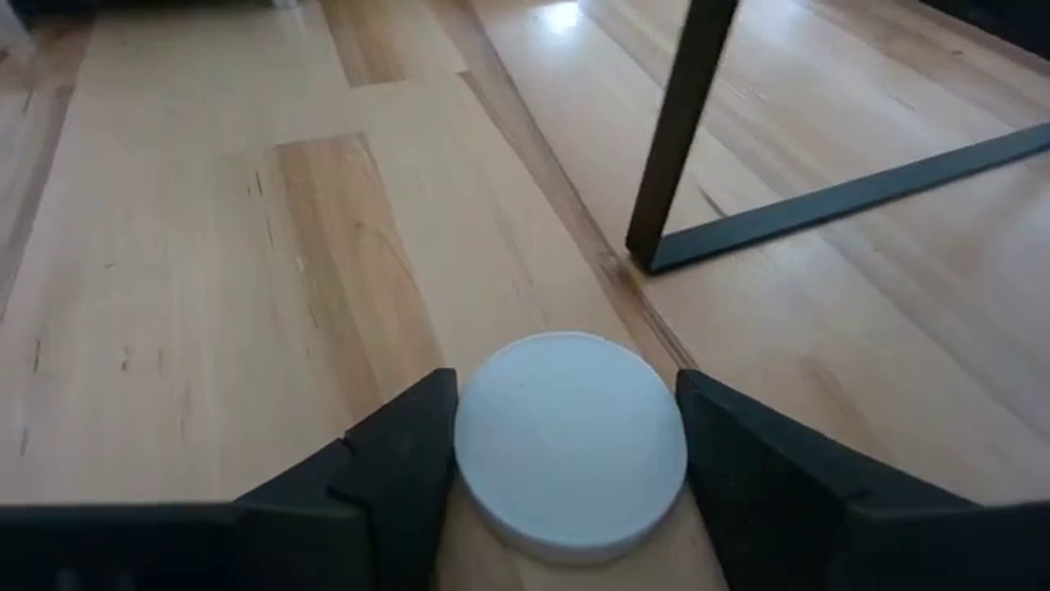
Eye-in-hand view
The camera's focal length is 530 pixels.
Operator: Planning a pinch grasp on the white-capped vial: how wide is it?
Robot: That'd be about 3.8 cm.
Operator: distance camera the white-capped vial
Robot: Somewhere near 8.6 cm.
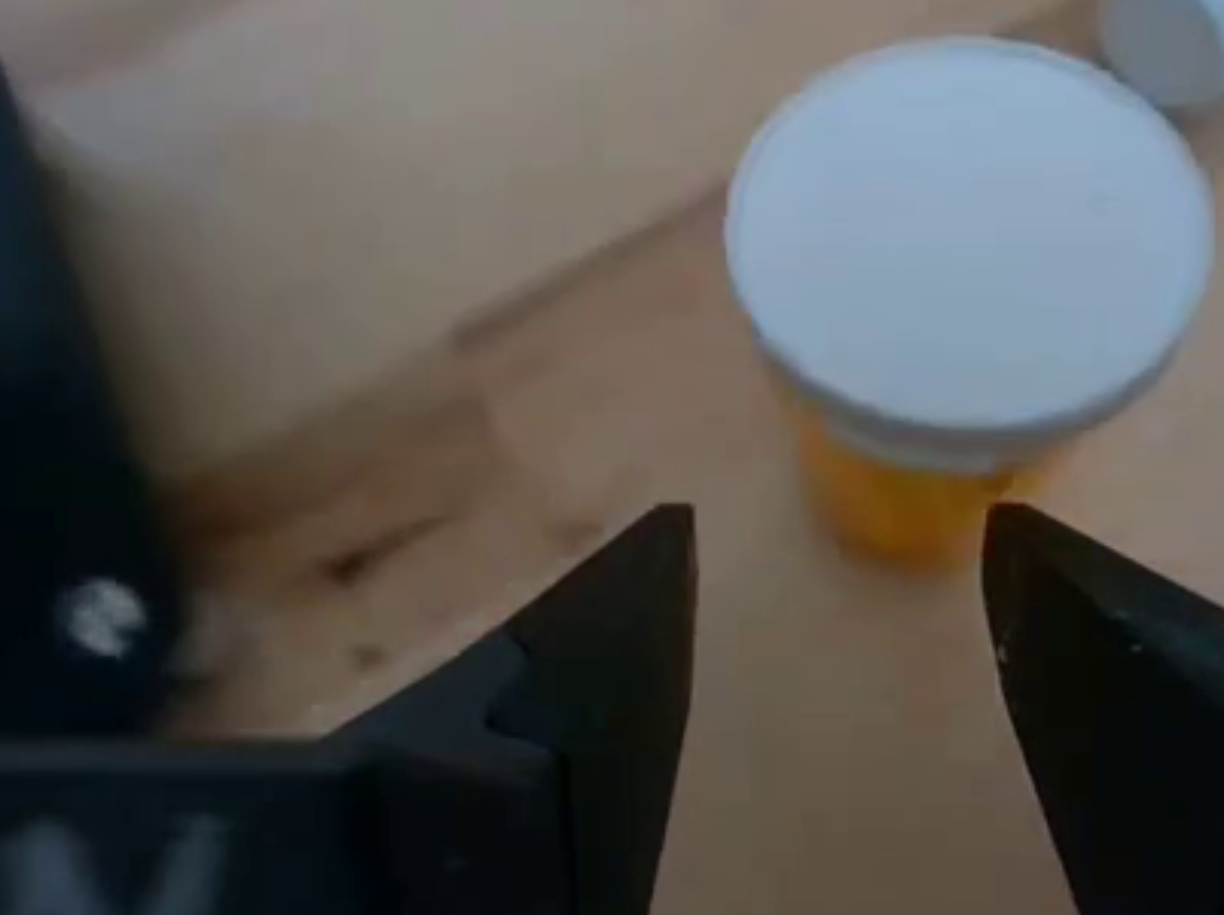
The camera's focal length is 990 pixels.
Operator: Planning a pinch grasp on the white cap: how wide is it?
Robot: That'd be about 4.6 cm.
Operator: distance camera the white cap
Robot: Somewhere near 9.5 cm.
